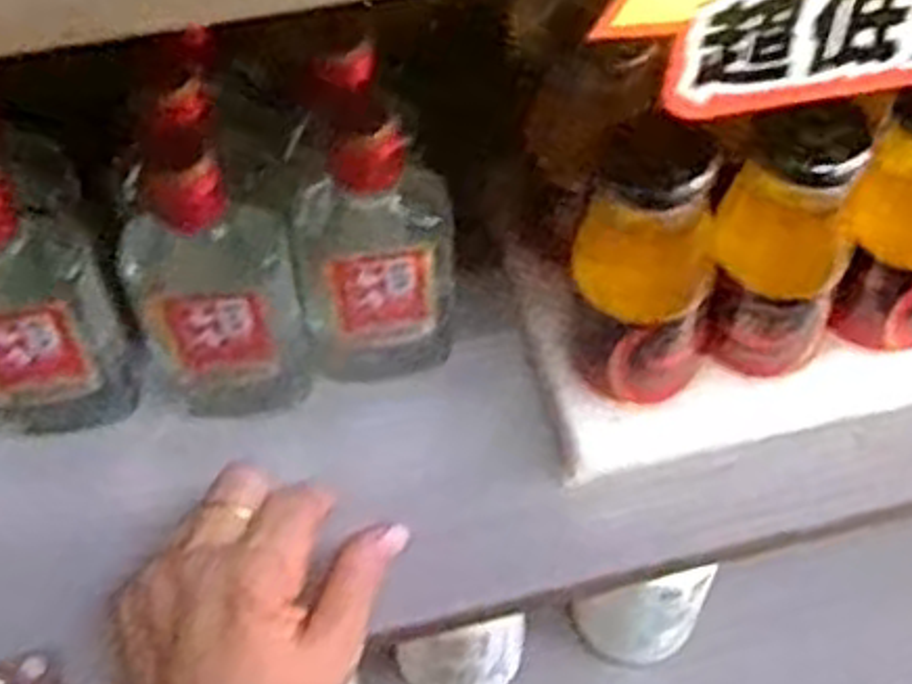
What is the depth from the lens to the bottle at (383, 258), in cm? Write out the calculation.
Edge pixels: (370, 102), (416, 372)
Physical span across the line of sight ≈ 10.6 cm
Apparent span = √((416 − 370)² + (372 − 102)²) = 274 px
Focal length ≈ 1270 px
Depth = focal length × physical span / apparent span = 1270 × 10.6 / 274 = 49.1 cm
